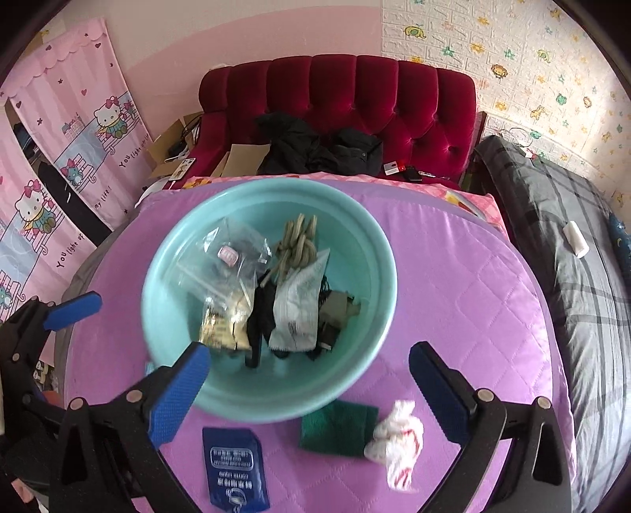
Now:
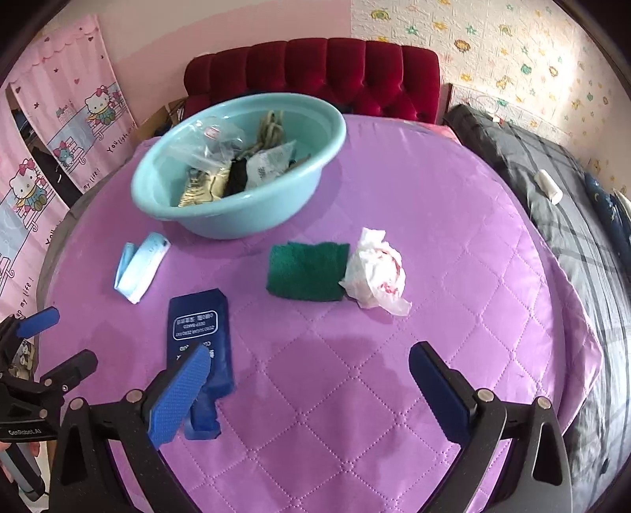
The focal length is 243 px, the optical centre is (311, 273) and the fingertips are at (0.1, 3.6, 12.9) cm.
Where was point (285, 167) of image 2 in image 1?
[316, 293]
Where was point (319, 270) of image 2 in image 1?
[347, 432]
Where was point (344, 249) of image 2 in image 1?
[372, 414]
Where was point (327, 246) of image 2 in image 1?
[356, 409]
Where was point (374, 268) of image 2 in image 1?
[396, 465]
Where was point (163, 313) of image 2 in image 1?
[197, 438]
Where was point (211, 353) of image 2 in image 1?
[249, 484]
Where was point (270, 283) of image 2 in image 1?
[302, 444]
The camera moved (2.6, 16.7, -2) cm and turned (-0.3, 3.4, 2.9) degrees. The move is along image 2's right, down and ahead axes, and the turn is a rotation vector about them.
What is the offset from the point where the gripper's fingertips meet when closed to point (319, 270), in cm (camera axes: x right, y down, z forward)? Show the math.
Same point in image 1: (347, 432)
Lens distortion: too large to triangulate
Depth by eye ≈ 23.5 cm
Right of the camera = (x - centre x) · depth / focal length = (319 - 311) · 23.5 / 243 = 0.8 cm
Down from the camera = (y - centre y) · depth / focal length = (270 - 273) · 23.5 / 243 = -0.3 cm
Offset = (right, down, depth) - fingertips = (0.8, -0.3, 23.5) - (0.1, 3.6, 12.9) = (0.7, -3.9, 10.6) cm
Between the fingers? no
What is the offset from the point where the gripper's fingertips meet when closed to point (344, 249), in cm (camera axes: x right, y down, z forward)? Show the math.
Same point in image 1: (372, 414)
Lens distortion: too large to triangulate
Depth by eye ≈ 24.3 cm
Right of the camera = (x - centre x) · depth / focal length = (344 - 311) · 24.3 / 243 = 3.3 cm
Down from the camera = (y - centre y) · depth / focal length = (249 - 273) · 24.3 / 243 = -2.4 cm
Offset = (right, down, depth) - fingertips = (3.3, -2.4, 24.3) - (0.1, 3.6, 12.9) = (3.2, -6.0, 11.4) cm
Between the fingers? no
